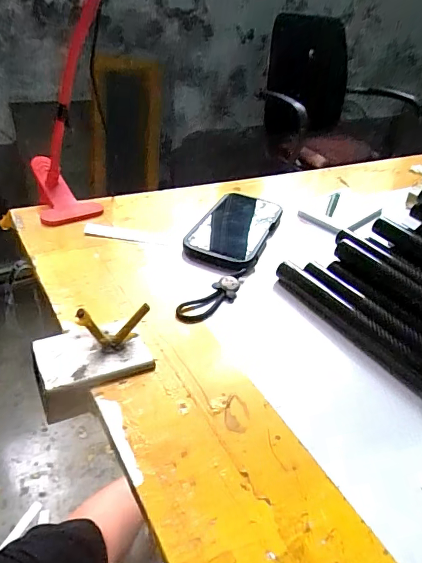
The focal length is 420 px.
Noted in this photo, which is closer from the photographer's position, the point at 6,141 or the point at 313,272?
the point at 313,272

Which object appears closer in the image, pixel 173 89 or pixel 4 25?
pixel 4 25

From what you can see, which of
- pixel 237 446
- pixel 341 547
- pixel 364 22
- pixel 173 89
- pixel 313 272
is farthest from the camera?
pixel 364 22

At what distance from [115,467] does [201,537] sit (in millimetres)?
848

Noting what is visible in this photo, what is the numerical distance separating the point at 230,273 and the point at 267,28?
51.48 inches

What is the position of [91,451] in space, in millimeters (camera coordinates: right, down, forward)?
(-290, 411, 1026)

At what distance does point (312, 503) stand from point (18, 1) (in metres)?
1.47

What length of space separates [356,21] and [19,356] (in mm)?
1647

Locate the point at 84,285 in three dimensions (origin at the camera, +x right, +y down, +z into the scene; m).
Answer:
(-0.121, 0.003, 0.404)

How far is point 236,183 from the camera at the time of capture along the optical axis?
63.2 cm

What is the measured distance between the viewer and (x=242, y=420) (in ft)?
0.99

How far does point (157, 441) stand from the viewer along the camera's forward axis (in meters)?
0.28

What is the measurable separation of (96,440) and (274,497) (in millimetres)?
893

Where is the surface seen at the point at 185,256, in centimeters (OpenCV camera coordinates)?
(-2.7, -2.7, 46.1)

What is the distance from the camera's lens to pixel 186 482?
0.26 meters

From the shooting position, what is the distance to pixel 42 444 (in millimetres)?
1031

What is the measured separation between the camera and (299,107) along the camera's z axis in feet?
4.24

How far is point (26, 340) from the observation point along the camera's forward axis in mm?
1266

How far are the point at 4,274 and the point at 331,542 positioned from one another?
1.40 m

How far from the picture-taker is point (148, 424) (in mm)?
290

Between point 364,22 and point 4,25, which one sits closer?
point 4,25

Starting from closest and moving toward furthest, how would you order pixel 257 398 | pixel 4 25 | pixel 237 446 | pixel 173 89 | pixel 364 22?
1. pixel 237 446
2. pixel 257 398
3. pixel 4 25
4. pixel 173 89
5. pixel 364 22

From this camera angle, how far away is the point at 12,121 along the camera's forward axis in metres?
1.31
